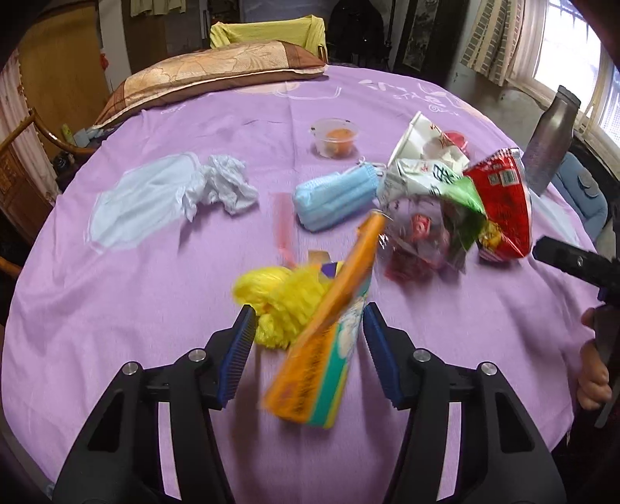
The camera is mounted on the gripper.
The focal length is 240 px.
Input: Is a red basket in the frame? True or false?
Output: false
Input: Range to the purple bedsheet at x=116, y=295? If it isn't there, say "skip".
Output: roughly 0.14 m
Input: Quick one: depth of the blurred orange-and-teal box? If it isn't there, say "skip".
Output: roughly 0.10 m
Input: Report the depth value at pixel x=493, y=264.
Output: roughly 0.18 m
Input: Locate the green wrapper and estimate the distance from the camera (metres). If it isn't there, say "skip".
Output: x=438, y=194, 0.12 m
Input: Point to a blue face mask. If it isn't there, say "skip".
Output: x=333, y=198
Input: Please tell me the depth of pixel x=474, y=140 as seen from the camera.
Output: roughly 0.34 m
